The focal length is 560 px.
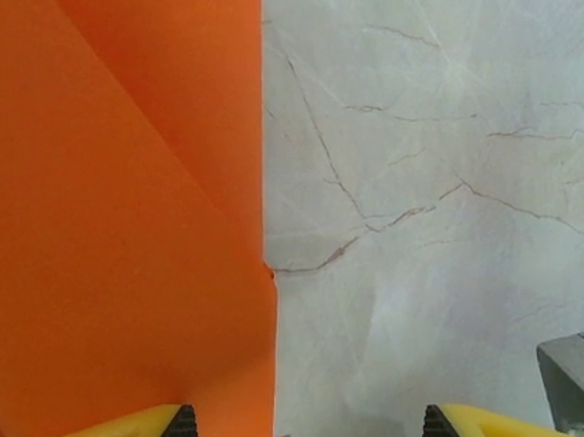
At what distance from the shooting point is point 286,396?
0.390 feet

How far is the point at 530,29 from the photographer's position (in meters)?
0.153

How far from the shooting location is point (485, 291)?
16.2 cm

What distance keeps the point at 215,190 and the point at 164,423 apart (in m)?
0.037

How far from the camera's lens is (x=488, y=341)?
16.8 centimetres

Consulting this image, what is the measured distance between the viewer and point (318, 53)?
108 millimetres

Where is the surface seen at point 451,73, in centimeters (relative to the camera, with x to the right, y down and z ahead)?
(3.9, -3.5, 13.5)

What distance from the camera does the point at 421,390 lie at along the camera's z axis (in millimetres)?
150

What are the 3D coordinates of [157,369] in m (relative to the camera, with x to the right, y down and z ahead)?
(-0.022, 0.025, 0.092)

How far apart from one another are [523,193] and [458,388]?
6.1 cm

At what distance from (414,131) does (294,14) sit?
0.139ft

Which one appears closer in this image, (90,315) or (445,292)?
(90,315)

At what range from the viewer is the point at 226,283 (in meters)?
0.098

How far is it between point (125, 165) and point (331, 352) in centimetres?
6.6

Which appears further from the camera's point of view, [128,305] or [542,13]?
[542,13]

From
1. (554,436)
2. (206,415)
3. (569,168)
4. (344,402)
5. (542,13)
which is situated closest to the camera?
(554,436)

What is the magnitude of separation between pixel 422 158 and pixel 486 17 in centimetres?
4.1

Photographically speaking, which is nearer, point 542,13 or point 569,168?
point 542,13

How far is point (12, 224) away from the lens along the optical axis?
7.5 centimetres

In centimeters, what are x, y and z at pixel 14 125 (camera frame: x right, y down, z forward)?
(-3.6, -1.2, 7.3)

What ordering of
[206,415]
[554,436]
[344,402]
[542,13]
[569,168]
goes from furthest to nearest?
[569,168] → [542,13] → [344,402] → [206,415] → [554,436]

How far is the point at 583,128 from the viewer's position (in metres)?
0.184
